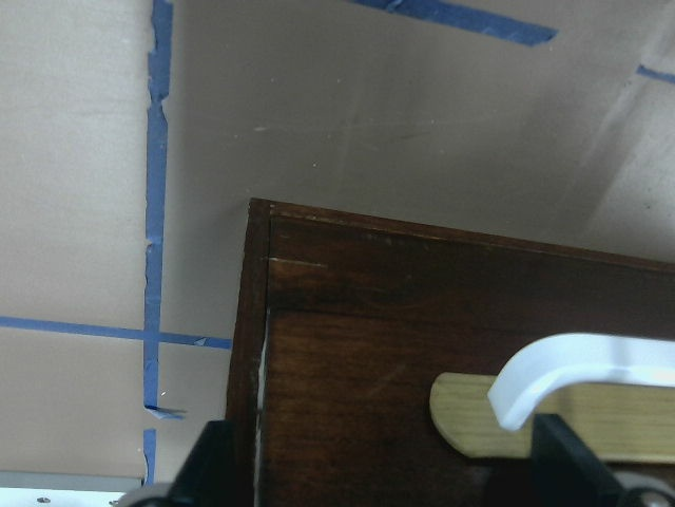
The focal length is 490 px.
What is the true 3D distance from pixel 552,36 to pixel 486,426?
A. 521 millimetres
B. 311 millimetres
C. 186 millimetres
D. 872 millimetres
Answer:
C
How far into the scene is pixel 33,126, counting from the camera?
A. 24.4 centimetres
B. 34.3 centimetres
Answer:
A
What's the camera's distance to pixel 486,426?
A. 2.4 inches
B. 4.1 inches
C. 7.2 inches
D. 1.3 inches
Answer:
C
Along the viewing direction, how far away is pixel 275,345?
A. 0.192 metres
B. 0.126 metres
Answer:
A
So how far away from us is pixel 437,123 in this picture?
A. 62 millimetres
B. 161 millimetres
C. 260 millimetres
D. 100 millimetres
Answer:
C
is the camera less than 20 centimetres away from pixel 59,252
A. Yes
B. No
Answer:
B
